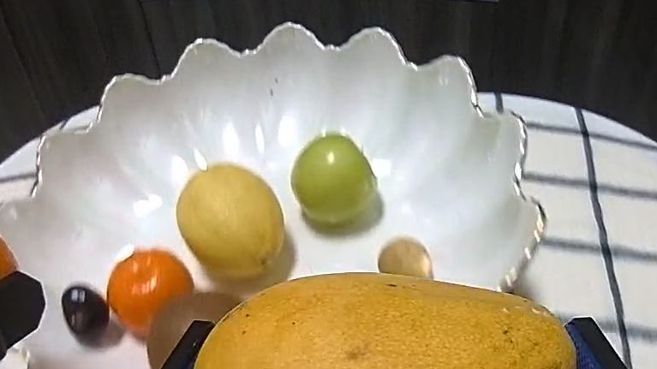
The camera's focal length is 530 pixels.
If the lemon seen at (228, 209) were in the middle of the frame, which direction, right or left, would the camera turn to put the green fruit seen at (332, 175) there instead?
Right.
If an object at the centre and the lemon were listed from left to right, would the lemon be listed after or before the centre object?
Before.
